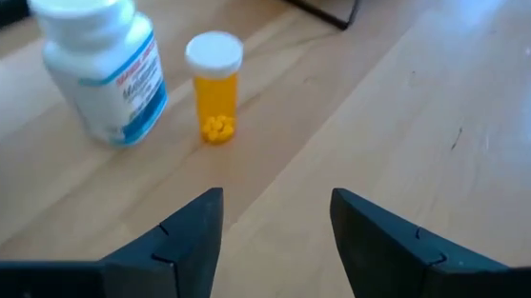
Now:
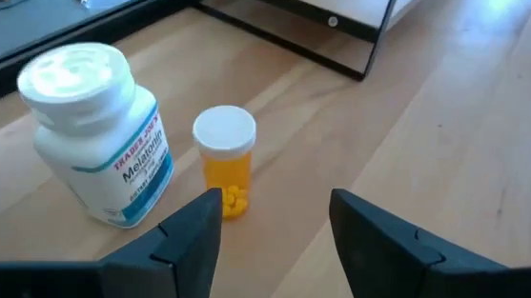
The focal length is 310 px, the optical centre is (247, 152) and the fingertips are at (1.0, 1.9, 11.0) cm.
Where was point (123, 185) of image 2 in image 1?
[123, 102]
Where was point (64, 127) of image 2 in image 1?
[71, 40]
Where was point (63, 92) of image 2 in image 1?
[71, 7]
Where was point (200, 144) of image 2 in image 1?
[193, 62]
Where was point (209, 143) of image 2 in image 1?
[200, 61]
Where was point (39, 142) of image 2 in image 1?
[48, 55]
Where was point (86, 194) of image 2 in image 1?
[89, 111]
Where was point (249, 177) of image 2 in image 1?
[235, 105]
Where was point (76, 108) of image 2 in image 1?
[83, 23]
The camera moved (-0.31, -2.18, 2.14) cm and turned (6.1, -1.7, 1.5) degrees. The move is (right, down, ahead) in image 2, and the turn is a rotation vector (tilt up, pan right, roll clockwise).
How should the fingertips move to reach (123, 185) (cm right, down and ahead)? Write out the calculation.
Match in image 1: (123, 102)
Lens distortion: small
Without the rotation = (123, 102) rotated by (-6.1, 1.7, -1.5) degrees = (134, 139)
Disparity in y = 139 - 185 = -46 px
Pixels from centre = 139 - 152 = -13 px
Depth = (focal length * move down - pixels from centre * move ahead) / disparity = (310 * (-2.18) - (-13) * 2.14) / (-46) = (-675.8 - (-27.82)) / (-46) = -647.98 / (-46) = 14.1 cm
Right of the camera = (x - centre x) * depth / focal length = (123 - 247) * 14.1 / 310 = -5.6 cm
Down from the camera = (y - centre y) * depth / focal length = (185 - 152) * 14.1 / 310 = 1.5 cm
From the fingertips = (right, down, depth) - fingertips = (-5.6, 1.5, 14.1) - (1.0, 1.9, 11.0) = (-6.6, -0.4, 3.1) cm
Between the fingers? no
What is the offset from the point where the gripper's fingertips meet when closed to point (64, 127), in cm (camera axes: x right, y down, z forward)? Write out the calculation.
Match in image 1: (71, 40)
Lens distortion: small
Without the rotation = (71, 40) rotated by (-6.1, 1.7, -1.5) degrees = (86, 82)
Disparity in y = 82 - 127 = -45 px
Pixels from centre = 82 - 152 = -70 px
Depth = (focal length * move down - pixels from centre * move ahead) / disparity = (310 * (-2.18) - (-70) * 2.14) / (-45) = (-675.8 - (-149.8)) / (-45) = -526 / (-45) = 11.7 cm
Right of the camera = (x - centre x) * depth / focal length = (64 - 247) * 11.7 / 310 = -6.9 cm
Down from the camera = (y - centre y) * depth / focal length = (127 - 152) * 11.7 / 310 = -0.9 cm
From the fingertips = (right, down, depth) - fingertips = (-6.9, -0.9, 11.7) - (1.0, 1.9, 11.0) = (-7.9, -2.8, 0.7) cm
Between the fingers? no
